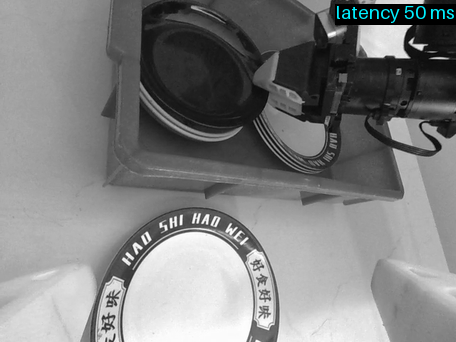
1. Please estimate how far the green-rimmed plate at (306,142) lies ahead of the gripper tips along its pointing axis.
approx. 0.301 m
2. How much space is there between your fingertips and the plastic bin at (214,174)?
approx. 0.105 m
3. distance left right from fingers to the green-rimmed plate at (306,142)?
right by 0.106 m
